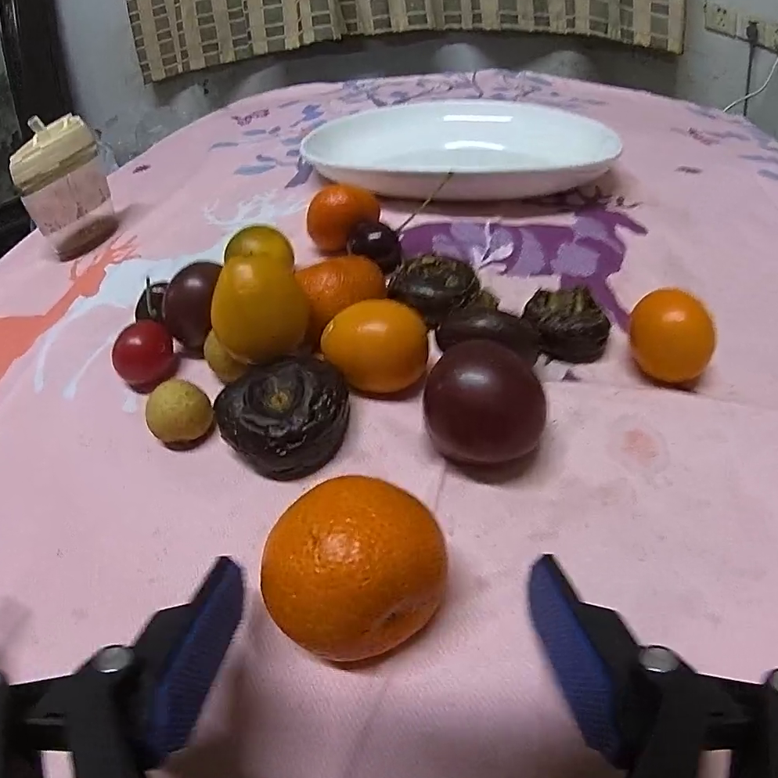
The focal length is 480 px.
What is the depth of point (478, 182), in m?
0.249
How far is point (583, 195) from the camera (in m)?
0.293
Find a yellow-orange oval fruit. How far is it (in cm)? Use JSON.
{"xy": [257, 302], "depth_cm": 15.7}
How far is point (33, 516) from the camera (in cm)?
15.8
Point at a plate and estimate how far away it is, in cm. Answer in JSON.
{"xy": [495, 150], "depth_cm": 35.5}
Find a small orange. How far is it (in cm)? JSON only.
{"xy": [352, 570], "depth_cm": 9.4}
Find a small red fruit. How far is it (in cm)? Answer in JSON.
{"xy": [143, 359], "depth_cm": 19.1}
